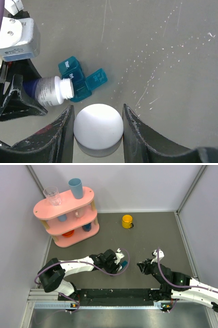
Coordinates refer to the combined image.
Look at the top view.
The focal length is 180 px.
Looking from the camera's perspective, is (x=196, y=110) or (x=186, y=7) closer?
(x=196, y=110)

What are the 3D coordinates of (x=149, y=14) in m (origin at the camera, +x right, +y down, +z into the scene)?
(0.082, -0.135, 0.363)

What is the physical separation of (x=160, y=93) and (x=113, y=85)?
0.085 m

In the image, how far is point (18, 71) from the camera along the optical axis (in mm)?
288

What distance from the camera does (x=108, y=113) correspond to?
13.9cm

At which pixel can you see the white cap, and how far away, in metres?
(98, 127), 0.131 metres

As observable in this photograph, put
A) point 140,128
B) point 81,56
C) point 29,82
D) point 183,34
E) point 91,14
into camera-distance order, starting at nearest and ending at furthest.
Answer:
point 140,128, point 29,82, point 183,34, point 81,56, point 91,14

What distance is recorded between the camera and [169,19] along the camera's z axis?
13.64 inches

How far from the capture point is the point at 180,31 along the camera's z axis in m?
0.331

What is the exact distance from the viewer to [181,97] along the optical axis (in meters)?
0.293

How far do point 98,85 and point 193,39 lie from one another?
0.617 feet

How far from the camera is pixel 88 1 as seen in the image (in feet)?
1.393

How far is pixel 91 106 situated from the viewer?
0.144m

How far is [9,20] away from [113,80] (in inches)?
7.85

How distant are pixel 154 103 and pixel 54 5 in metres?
0.352

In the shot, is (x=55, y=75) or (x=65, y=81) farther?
(x=55, y=75)

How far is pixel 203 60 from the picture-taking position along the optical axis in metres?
0.302

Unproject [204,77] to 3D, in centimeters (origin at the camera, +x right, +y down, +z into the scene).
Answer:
(15.6, -0.7, 29.3)
